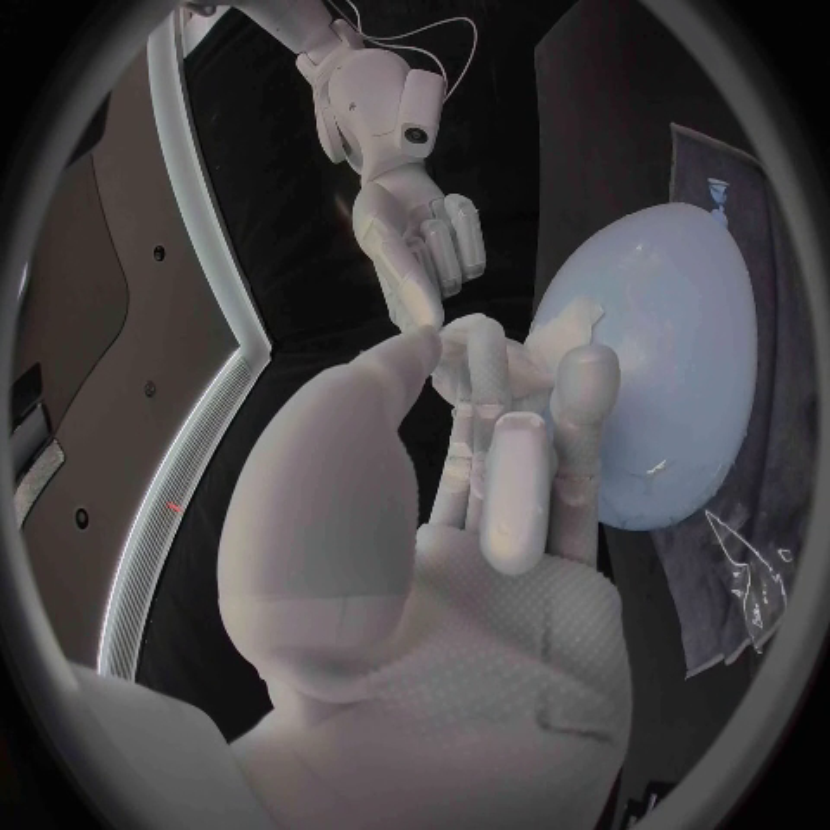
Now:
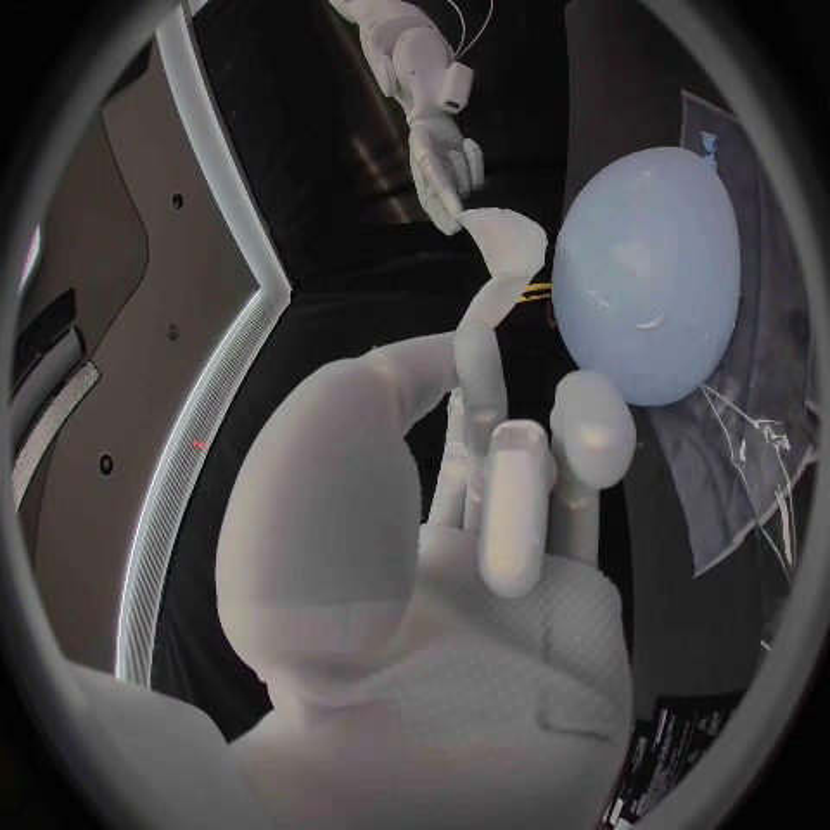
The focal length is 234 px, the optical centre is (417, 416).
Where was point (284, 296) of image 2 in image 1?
[264, 355]
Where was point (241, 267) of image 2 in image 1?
[220, 324]
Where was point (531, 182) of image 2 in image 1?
[507, 238]
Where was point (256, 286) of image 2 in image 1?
[236, 344]
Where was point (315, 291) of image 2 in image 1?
[295, 351]
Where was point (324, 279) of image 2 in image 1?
[303, 339]
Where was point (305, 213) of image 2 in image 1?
[284, 272]
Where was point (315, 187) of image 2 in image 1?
[294, 247]
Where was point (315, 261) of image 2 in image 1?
[295, 322]
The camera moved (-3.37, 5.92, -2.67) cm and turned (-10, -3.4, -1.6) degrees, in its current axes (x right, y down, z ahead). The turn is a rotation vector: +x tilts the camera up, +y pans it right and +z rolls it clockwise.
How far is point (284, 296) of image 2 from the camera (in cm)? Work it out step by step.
In image 1: (264, 355)
Lens distortion: too large to triangulate
Estimated depth ≈ 139.0 cm
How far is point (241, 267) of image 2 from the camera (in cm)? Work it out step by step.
In image 1: (220, 324)
Lens distortion: too large to triangulate
Estimated depth ≈ 105.2 cm
